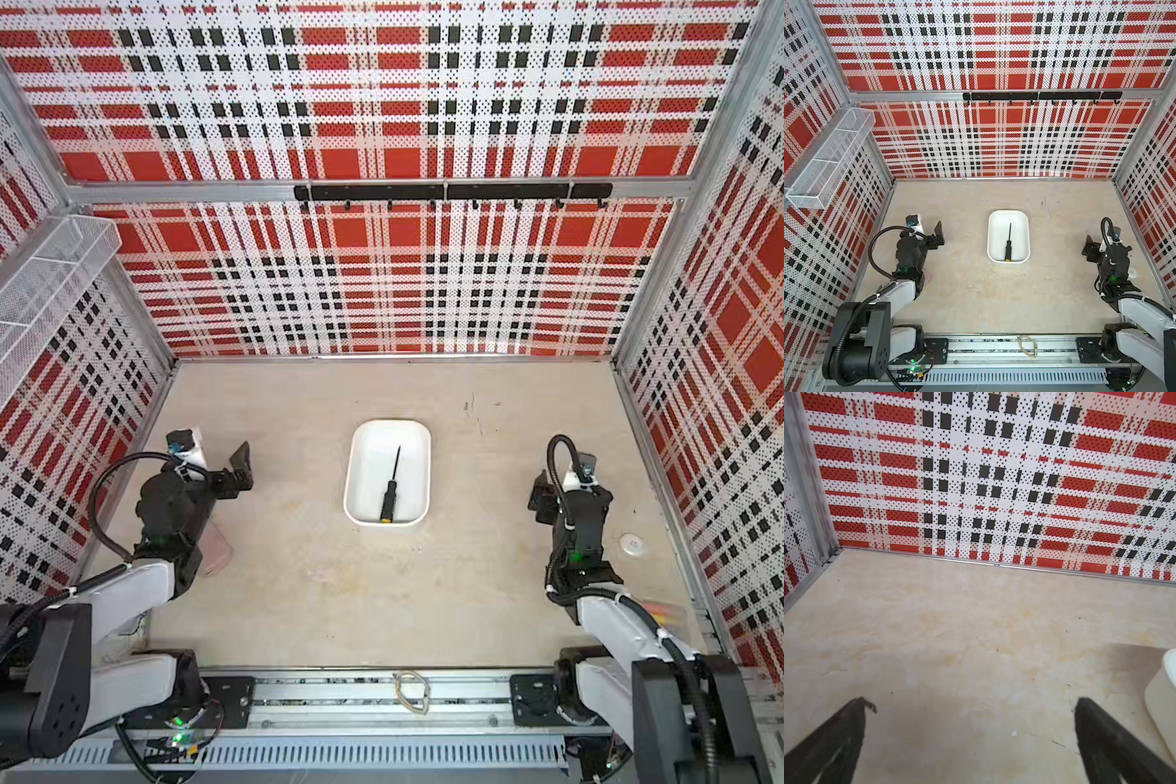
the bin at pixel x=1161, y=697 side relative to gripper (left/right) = Right.
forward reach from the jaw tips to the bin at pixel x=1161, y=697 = 4.6 in.
